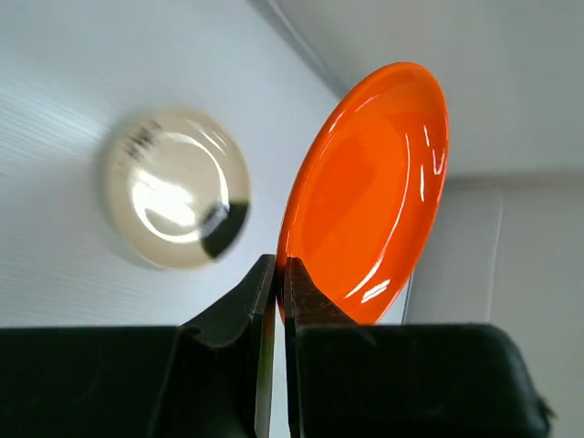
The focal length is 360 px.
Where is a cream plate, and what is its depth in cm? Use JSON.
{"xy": [173, 188], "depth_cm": 33.5}
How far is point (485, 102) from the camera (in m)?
0.524
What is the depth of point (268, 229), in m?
0.432
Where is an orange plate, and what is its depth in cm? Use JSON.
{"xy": [365, 192], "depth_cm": 18.1}
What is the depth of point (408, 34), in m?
0.434
